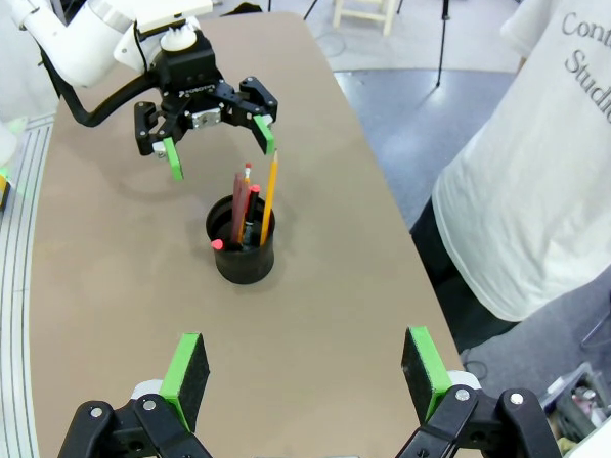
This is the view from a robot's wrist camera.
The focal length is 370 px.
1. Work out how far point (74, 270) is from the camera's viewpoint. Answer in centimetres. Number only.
48.4
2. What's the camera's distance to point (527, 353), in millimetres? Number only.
1390
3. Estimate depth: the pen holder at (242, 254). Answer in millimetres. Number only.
424
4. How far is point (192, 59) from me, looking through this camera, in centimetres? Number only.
36.0
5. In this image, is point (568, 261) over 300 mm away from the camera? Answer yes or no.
Yes.
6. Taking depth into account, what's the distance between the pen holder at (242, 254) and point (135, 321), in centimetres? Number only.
18.8
